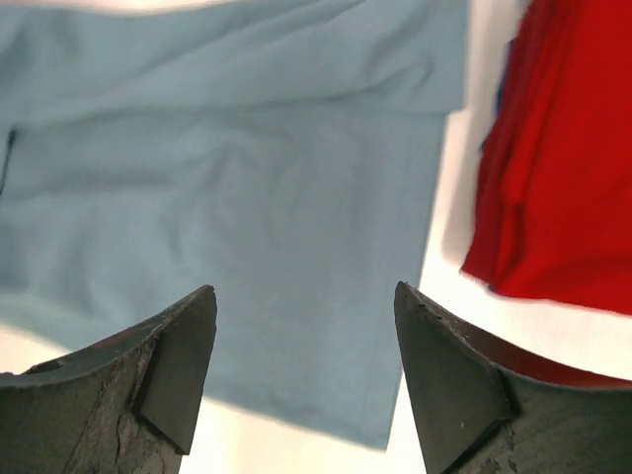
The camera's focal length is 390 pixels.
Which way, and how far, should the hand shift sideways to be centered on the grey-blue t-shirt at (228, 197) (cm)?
About 7.1 cm to the left.

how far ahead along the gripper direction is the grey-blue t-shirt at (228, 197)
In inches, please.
I'd say 6.4 in.

